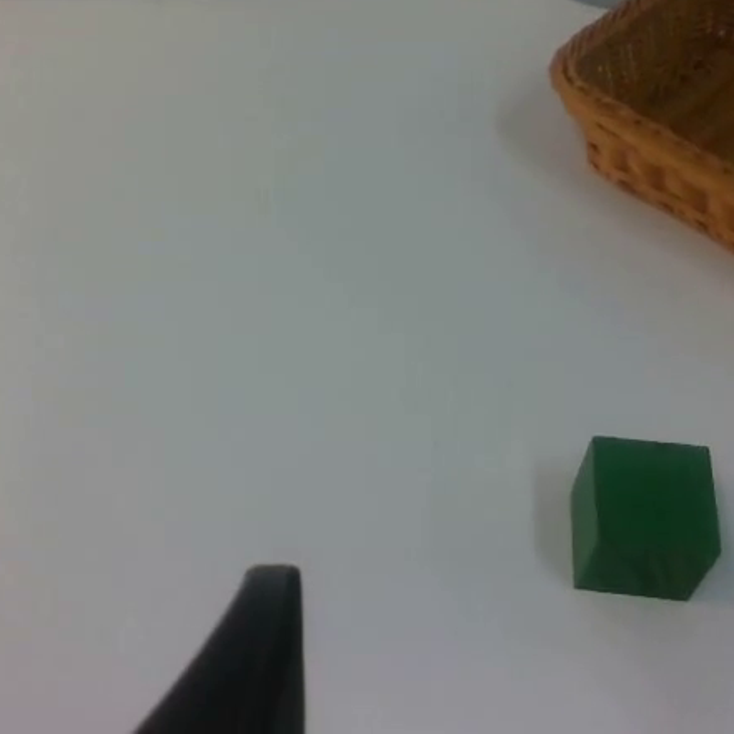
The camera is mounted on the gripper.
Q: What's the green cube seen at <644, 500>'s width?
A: Side to side, the width of the green cube seen at <644, 500> is about 0.063 m.
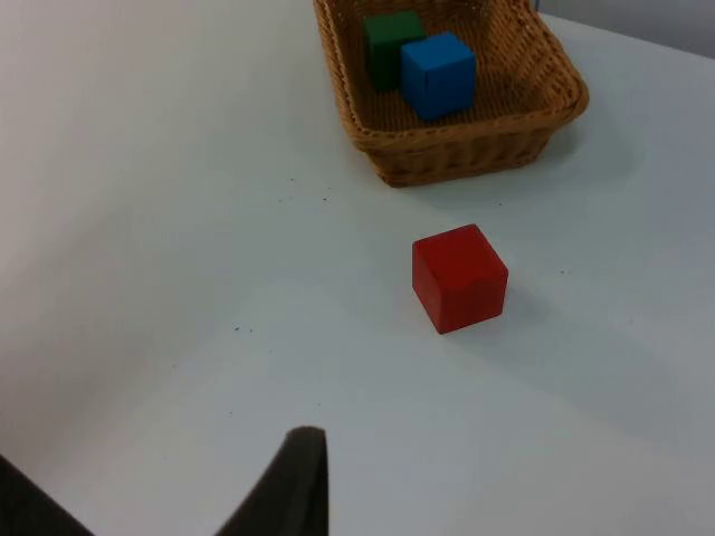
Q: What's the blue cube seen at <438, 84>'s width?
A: Side to side, the width of the blue cube seen at <438, 84> is about 0.071 m.
